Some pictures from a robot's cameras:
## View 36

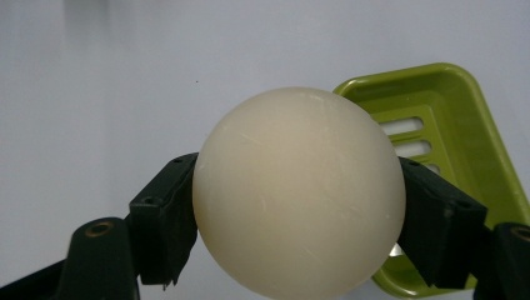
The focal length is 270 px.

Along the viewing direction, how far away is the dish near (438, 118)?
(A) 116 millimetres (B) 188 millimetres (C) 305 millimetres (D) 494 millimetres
(B)
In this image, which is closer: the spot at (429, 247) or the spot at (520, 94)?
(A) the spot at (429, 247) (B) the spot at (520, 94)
(A)
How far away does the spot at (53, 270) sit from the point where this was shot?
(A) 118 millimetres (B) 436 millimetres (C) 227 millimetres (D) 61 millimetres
(D)
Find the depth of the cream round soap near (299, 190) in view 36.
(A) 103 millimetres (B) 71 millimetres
(B)
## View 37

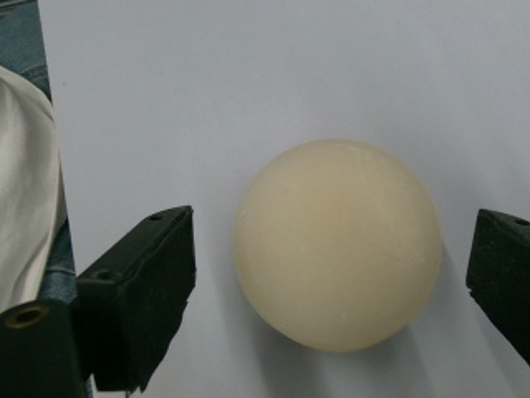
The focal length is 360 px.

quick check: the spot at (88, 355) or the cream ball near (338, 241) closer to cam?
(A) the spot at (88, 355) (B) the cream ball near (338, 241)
(A)
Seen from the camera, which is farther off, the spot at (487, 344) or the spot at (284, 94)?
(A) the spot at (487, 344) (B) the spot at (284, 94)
(B)
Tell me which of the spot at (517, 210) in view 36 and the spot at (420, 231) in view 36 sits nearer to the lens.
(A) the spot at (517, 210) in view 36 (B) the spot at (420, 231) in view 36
(B)
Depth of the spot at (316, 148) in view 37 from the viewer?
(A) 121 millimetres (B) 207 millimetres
(A)
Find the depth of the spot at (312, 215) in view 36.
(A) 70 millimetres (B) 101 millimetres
(A)
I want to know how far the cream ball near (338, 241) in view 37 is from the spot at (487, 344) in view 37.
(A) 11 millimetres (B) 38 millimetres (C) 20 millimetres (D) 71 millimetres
(D)
